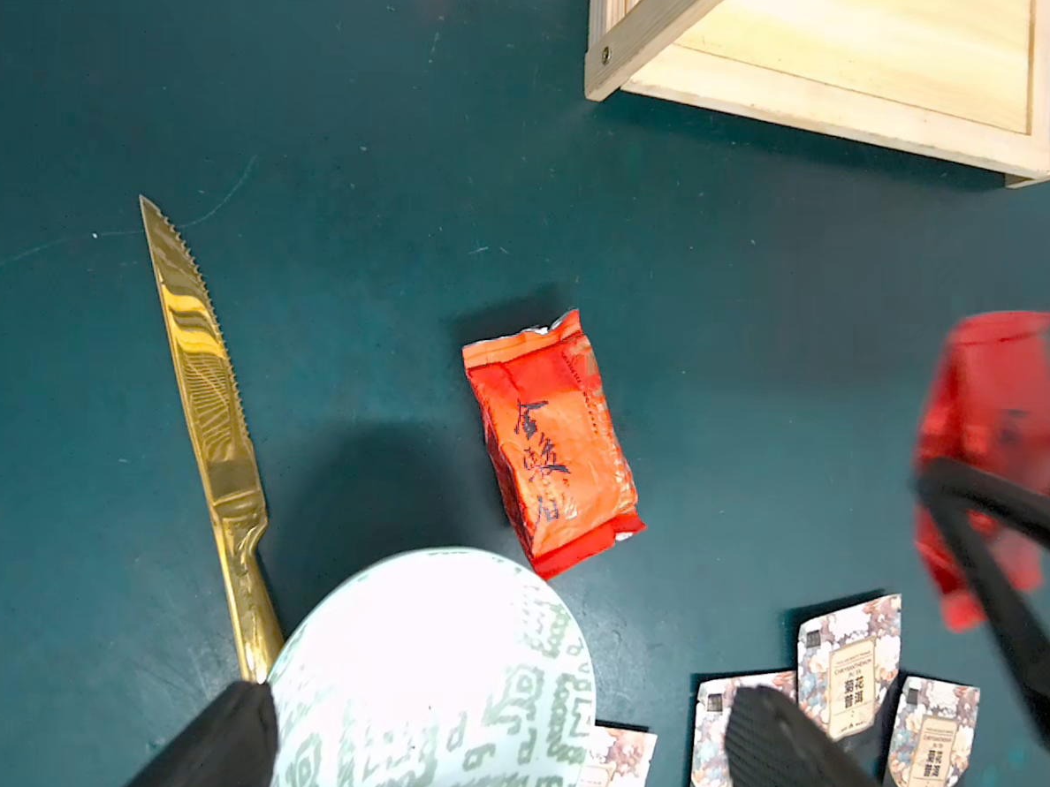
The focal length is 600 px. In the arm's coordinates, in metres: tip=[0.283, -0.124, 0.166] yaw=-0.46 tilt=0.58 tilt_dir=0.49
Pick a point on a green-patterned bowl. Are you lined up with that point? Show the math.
Green-patterned bowl: pixel (434, 679)
Going straight down, the gripper lands at: (366, 515)
Offset right in the picture ~ 0.025 m
Offset up in the picture ~ -0.064 m
Picture right, in the arm's axes = (cos(yaw), sin(yaw)) = (cos(-0.46), sin(-0.46)) = (0.896, -0.444)
Picture up, in the arm's axes = (-sin(yaw), cos(yaw)) = (0.444, 0.896)
Move = offset right * picture right + offset up * picture up = 0.025 * (0.896, -0.444) + (-0.064) * (0.444, 0.896) = (-0.006, -0.068) m
Goal = tip + move = (0.283, -0.124) + (-0.006, -0.068) = (0.277, -0.192) m
Distance to move = sqrt((-0.006)**2 + (-0.068)**2) = 0.068 m
Lined up (within 0.02 m)? 0.068 >= 0.02, so no
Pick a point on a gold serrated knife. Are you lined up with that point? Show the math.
Gold serrated knife: pixel (216, 421)
Going straight down, the gripper lands at: (366, 515)
Offset right in the picture ~ -0.055 m
Offset up in the picture ~ 0.037 m
Picture right, in the arm's axes = (cos(yaw), sin(yaw)) = (cos(-0.46), sin(-0.46)) = (0.896, -0.444)
Picture up, in the arm's axes = (-sin(yaw), cos(yaw)) = (0.444, 0.896)
Move = offset right * picture right + offset up * picture up = -0.055 * (0.896, -0.444) + 0.037 * (0.444, 0.896) = (-0.033, 0.058) m
Goal = tip + move = (0.283, -0.124) + (-0.033, 0.058) = (0.250, -0.066) m
Distance to move = sqrt((-0.033)**2 + 0.058**2) = 0.067 m
Lined up (within 0.02 m)? 0.067 >= 0.02, so no
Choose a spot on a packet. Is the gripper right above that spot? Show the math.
Packet: pixel (569, 492)
Going straight down, the gripper lands at: (366, 515)
Offset right in the picture ~ 0.077 m
Offset up in the picture ~ 0.008 m
Picture right, in the arm's axes = (cos(yaw), sin(yaw)) = (cos(-0.46), sin(-0.46)) = (0.896, -0.444)
Picture up, in the arm's axes = (-sin(yaw), cos(yaw)) = (0.444, 0.896)
Move = offset right * picture right + offset up * picture up = 0.077 * (0.896, -0.444) + 0.008 * (0.444, 0.896) = (0.073, -0.027) m
Goal = tip + move = (0.283, -0.124) + (0.073, -0.027) = (0.356, -0.151) m
Distance to move = sqrt(0.073**2 + (-0.027)**2) = 0.078 m
Lined up (within 0.02 m)? 0.078 >= 0.02, so no
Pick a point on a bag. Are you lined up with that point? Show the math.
Bag: pixel (993, 421)
Going straight down, the gripper lands at: (366, 515)
Offset right in the picture ~ 0.154 m
Offset up in the picture ~ 0.039 m
Picture right, in the arm's axes = (cos(yaw), sin(yaw)) = (cos(-0.46), sin(-0.46)) = (0.896, -0.444)
Picture up, in the arm's axes = (-sin(yaw), cos(yaw)) = (0.444, 0.896)
Move = offset right * picture right + offset up * picture up = 0.154 * (0.896, -0.444) + 0.039 * (0.444, 0.896) = (0.155, -0.033) m
Goal = tip + move = (0.283, -0.124) + (0.155, -0.033) = (0.438, -0.157) m
Distance to move = sqrt(0.155**2 + (-0.033)**2) = 0.158 m
Lined up (within 0.02 m)? 0.158 >= 0.02, so no
